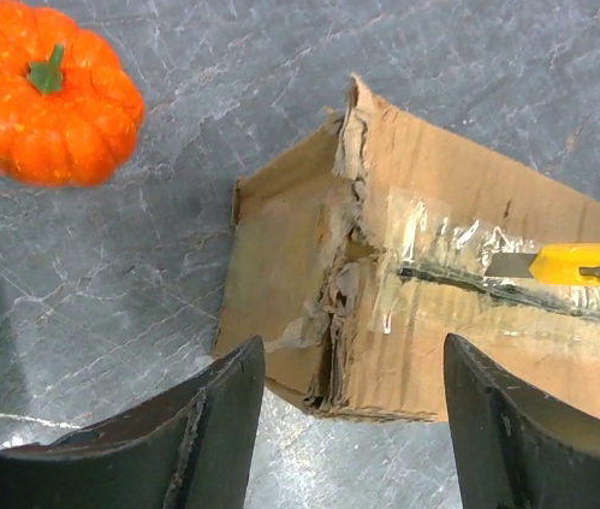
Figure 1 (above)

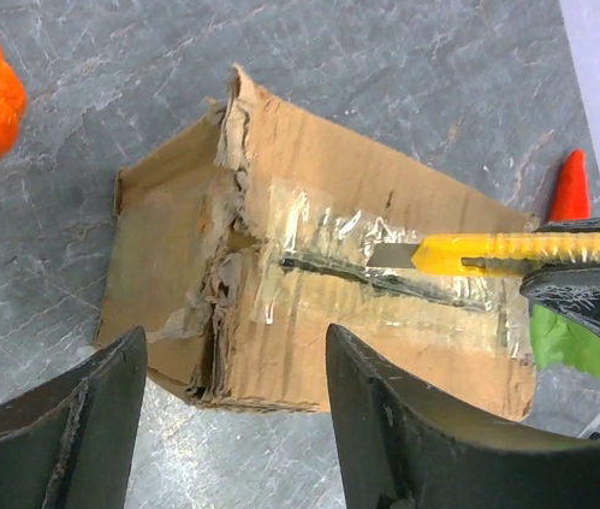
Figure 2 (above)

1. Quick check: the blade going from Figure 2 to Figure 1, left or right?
right
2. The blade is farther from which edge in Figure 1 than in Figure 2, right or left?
left
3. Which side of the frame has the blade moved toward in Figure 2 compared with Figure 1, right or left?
left
